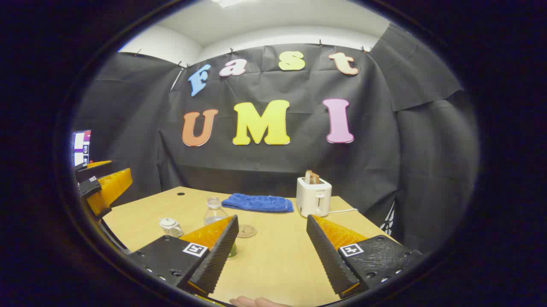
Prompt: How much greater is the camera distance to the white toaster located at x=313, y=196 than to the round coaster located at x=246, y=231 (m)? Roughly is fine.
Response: 0.08

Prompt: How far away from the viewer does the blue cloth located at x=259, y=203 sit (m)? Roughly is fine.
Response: 0.64

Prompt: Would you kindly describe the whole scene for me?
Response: A light wooden table stands in front of black fabric hung with colourful letters spelling "Fast UMI". On the table are a white toaster with bread in it, a folded blue cloth, a clear glass vessel and a small white pot. Two dark gripper jaws with orange parts and square markers reach in from the bottom, and part of a hand shows at the lower edge.

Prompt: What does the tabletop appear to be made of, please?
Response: Light-coloured wood or wood laminate.

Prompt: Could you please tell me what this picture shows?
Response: It shows a fisheye view of two gripper jaws over a light wooden table with a few household items on it, in front of a black curtain decorated with colourful letters.

